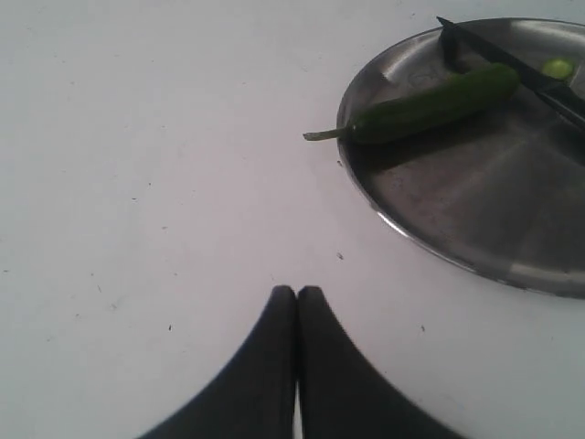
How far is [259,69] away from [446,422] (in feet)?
0.956

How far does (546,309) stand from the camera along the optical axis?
213mm

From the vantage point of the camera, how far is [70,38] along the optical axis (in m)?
0.451

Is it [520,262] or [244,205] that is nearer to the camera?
[520,262]

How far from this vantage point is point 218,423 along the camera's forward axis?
0.061 m

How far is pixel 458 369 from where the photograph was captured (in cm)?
19.9

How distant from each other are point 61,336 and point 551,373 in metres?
0.230

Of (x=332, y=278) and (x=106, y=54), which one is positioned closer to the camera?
(x=332, y=278)

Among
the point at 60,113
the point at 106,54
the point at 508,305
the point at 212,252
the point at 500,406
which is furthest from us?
the point at 106,54

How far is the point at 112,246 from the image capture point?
0.869 ft

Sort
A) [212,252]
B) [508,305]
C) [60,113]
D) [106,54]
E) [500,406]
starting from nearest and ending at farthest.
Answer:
[500,406] < [508,305] < [212,252] < [60,113] < [106,54]

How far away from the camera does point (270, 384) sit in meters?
0.073

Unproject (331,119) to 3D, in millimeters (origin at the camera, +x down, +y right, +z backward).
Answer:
(-57, 28, -322)

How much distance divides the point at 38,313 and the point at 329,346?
21.2cm

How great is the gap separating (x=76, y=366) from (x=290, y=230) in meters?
0.127

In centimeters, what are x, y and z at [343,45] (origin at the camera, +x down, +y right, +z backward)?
(-13.2, 4.4, -38.8)

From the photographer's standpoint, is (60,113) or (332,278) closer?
(332,278)

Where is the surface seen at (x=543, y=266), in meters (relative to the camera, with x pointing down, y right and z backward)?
(0.034, 0.128, -0.232)

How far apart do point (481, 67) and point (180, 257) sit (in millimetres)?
262

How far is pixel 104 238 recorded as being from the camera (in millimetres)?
270

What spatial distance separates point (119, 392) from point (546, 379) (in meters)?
0.189

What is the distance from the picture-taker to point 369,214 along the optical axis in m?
0.261

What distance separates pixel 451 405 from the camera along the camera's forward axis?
0.627 feet
